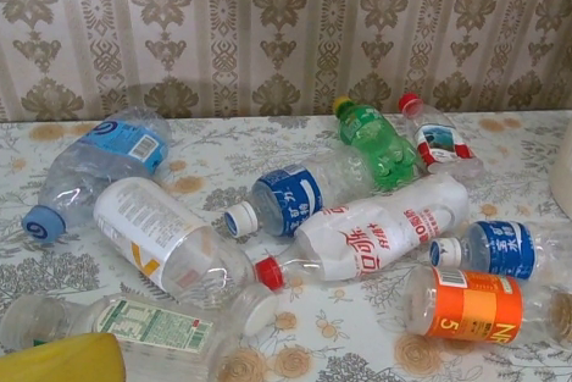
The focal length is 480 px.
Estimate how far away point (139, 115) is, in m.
0.550
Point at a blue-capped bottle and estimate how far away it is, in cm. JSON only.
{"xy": [127, 145], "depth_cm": 50.4}
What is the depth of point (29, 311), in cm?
34.1
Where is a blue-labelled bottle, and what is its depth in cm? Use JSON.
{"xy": [542, 253], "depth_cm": 45.7}
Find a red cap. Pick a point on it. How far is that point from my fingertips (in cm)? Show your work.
Where the fingertips would meet: pixel (358, 351), depth ≈ 9.4 cm
Red cap: pixel (267, 269), depth ≈ 42.2 cm
Ahead = object depth − fingertip depth = 42.2 − 9.4 = 32.8 cm
Right of the fingertips ≈ -7.4 cm
Down from the fingertips ≈ 4.7 cm
Straight-line distance = √(ahead² + right² + down²) = √(32.8² + (-7.4)² + 4.7²) = 34.0 cm
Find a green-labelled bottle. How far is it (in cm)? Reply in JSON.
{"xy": [392, 158], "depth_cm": 55.3}
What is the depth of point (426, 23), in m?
0.677
